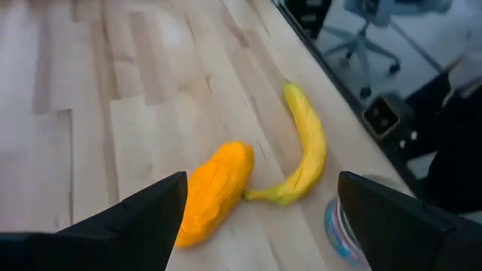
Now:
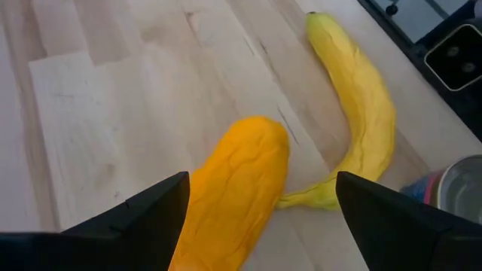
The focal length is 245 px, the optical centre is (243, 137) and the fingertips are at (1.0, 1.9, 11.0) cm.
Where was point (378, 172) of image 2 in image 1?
[309, 181]
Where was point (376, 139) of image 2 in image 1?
[311, 162]
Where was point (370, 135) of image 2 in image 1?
[308, 159]
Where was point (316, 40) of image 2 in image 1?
[288, 99]
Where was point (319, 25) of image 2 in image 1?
[290, 91]
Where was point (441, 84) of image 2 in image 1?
[371, 131]
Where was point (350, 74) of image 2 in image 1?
[303, 121]
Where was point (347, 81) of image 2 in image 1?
[302, 125]
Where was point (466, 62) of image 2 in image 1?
[383, 118]
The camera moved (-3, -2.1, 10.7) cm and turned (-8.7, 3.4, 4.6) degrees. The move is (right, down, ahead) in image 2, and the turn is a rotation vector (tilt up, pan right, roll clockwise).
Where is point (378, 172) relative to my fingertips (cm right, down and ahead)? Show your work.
In image 1: (309, 181)
Lens distortion: small
Corrected for the turn = (309, 181) rotated by (8.7, -3.4, -4.6) degrees = (295, 138)
Parallax in x = 295 - 378 = -83 px
Pixels from centre = 295 - 243 = 52 px
Depth = (focal length * move right - pixels from centre * move ahead) / parallax = (245 * (-3) - 52 * 10.7) / (-83) = (-735 - 556.4) / (-83) = -1291.4 / (-83) = 15.6 cm
Right of the camera ≈ 8.8 cm
Down from the camera ≈ 2.2 cm
Offset = (right, down, depth) - fingertips = (8.8, 2.2, 15.6) - (1.0, 1.9, 11.0) = (7.8, 0.3, 4.6) cm
Between the fingers? no
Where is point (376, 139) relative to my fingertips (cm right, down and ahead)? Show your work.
In image 1: (311, 162)
Lens distortion: small
Corrected for the turn = (311, 162) rotated by (8.7, -3.4, -4.6) degrees = (296, 120)
Parallax in x = 296 - 376 = -80 px
Pixels from centre = 296 - 243 = 53 px
Depth = (focal length * move right - pixels from centre * move ahead) / parallax = (245 * (-3) - 53 * 10.7) / (-80) = (-735 - 567.1) / (-80) = -1302.1 / (-80) = 16.3 cm
Right of the camera = (x - centre x) * depth / focal length = (376 - 243) * 16.3 / 245 = 8.8 cm
Down from the camera = (y - centre y) * depth / focal length = (139 - 137) * 16.3 / 245 = 0.1 cm
Offset = (right, down, depth) - fingertips = (8.8, 0.1, 16.3) - (1.0, 1.9, 11.0) = (7.8, -1.8, 5.3) cm
Between the fingers? no
